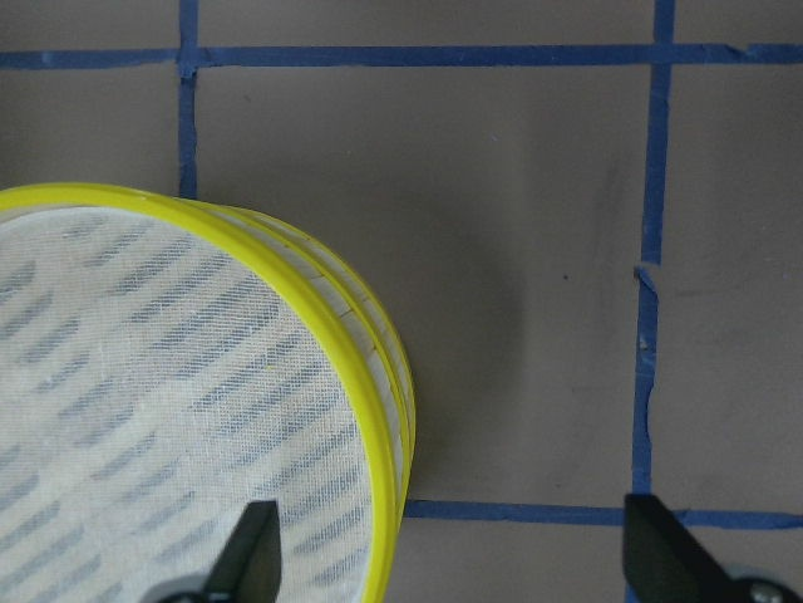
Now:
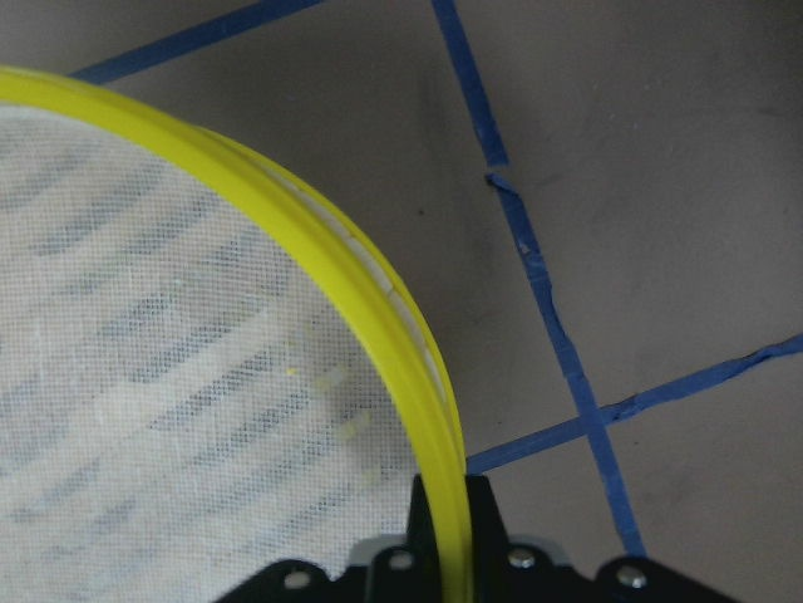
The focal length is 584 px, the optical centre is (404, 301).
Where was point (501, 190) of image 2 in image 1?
[643, 285]
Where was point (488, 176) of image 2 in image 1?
[637, 269]
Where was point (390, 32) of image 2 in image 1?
[603, 113]
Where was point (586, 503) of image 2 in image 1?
[605, 585]
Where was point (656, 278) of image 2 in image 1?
[749, 415]
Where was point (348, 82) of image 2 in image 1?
[548, 142]
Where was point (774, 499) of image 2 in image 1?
out of view
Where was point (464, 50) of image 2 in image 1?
[661, 153]
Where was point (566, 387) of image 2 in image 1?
[629, 478]
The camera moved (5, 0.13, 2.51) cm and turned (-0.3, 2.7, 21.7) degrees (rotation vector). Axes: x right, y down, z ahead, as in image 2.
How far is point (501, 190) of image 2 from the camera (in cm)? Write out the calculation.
In image 1: (643, 285)
Lens distortion: small
Without the rotation = (643, 285) rotated by (0.3, -2.7, -21.7) degrees = (589, 202)
Parallax in x = 589 - 501 = 88 px
Pixels from centre = 589 - 404 = 185 px
Depth = (focal length * move right - pixels from centre * move ahead) / parallax = (584 * 5 - 185 * 2.51) / 88 = (2920 - 464.35) / 88 = 2455.65 / 88 = 27.9 cm
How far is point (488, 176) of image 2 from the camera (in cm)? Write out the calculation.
In image 1: (637, 269)
Lens distortion: small
Without the rotation = (637, 269) rotated by (0.3, -2.7, -21.7) degrees = (578, 189)
Parallax in x = 578 - 488 = 90 px
Pixels from centre = 578 - 404 = 174 px
Depth = (focal length * move right - pixels from centre * move ahead) / parallax = (584 * 5 - 174 * 2.51) / 90 = (2920 - 436.74) / 90 = 2483.26 / 90 = 27.6 cm
